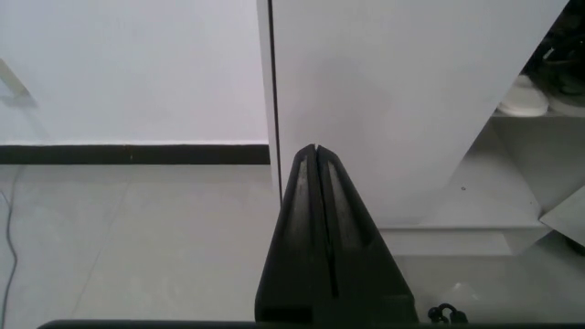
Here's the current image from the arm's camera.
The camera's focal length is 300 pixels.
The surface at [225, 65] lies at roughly 0.497m from the camera.
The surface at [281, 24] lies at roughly 0.220m from the camera.
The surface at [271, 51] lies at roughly 0.236m from the camera.
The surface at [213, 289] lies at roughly 0.521m from the camera.
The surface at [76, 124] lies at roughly 0.591m from the camera.
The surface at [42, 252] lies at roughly 0.562m from the camera.
